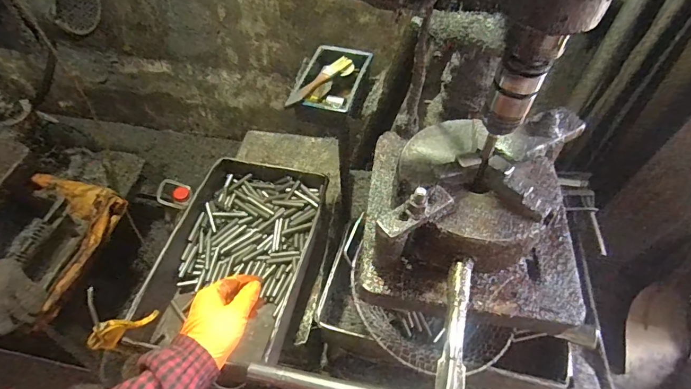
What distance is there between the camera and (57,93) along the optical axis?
78.62 inches

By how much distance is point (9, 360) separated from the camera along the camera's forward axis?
1.418 metres

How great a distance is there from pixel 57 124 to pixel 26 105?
0.293 feet

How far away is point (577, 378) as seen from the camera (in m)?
0.937

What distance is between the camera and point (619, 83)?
1141 mm

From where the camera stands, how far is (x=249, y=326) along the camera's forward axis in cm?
82.5

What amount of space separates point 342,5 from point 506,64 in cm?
108.3

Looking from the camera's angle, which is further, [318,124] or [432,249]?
[318,124]

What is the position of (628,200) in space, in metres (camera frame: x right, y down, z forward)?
(0.763, 0.016, 1.106)

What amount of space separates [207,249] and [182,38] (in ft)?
3.392

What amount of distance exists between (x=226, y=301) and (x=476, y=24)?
482 millimetres

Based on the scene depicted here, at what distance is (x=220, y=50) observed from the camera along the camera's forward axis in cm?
156.9

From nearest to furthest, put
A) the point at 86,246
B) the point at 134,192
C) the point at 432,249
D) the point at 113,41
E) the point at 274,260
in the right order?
1. the point at 432,249
2. the point at 274,260
3. the point at 86,246
4. the point at 134,192
5. the point at 113,41

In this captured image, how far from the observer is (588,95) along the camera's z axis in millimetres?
1224

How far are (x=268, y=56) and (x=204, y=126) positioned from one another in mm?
632

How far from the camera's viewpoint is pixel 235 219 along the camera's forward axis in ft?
3.019

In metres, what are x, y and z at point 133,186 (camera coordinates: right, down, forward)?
(-0.762, -0.030, 1.427)

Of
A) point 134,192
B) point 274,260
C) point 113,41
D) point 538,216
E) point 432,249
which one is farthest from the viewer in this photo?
point 113,41

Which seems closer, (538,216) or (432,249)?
(538,216)

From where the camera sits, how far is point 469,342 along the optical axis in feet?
2.553

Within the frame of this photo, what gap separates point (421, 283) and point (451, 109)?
1.040ft

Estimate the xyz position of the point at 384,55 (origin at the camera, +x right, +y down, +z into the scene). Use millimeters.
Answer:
(139, -493, 1431)

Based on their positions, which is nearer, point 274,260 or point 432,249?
point 432,249
